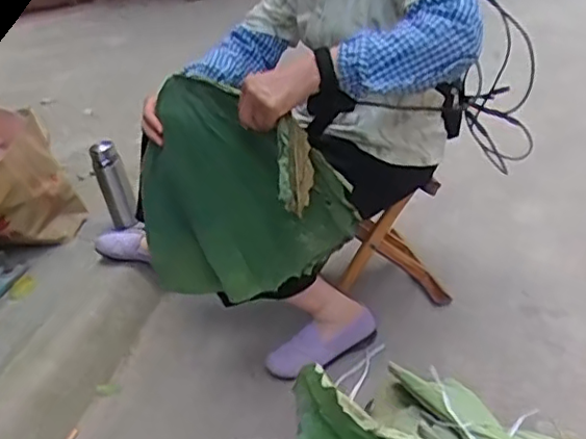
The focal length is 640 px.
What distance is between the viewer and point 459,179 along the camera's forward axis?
162.4 cm

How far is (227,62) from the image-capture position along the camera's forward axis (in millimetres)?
1239

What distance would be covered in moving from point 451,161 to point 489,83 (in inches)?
12.36

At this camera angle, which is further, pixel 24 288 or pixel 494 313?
pixel 24 288

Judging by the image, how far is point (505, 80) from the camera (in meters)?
1.307

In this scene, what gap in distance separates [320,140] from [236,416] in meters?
0.561

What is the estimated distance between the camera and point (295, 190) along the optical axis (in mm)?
902

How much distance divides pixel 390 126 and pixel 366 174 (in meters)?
0.115

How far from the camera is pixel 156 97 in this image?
107.2 centimetres

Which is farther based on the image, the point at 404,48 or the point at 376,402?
the point at 376,402

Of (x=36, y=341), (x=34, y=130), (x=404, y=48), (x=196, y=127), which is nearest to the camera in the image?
(x=404, y=48)

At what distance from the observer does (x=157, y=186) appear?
112.4 centimetres

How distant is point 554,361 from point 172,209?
2.401 ft

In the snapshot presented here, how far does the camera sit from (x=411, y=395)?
41.38 inches

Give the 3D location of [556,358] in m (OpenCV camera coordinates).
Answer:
(0.472, 0.249, 1.149)

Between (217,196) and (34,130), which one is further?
(34,130)

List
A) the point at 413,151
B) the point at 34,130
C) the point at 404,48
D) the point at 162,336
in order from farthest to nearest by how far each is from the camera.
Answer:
the point at 34,130
the point at 162,336
the point at 413,151
the point at 404,48

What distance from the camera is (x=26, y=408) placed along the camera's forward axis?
1.216m

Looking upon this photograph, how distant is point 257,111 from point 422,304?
669 millimetres

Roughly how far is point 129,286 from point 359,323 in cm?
59.3

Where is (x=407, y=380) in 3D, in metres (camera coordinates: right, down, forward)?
(0.186, 0.261, 1.041)

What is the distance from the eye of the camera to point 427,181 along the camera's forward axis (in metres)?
1.221

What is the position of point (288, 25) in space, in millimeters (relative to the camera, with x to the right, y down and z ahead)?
(-8, -388, 1280)
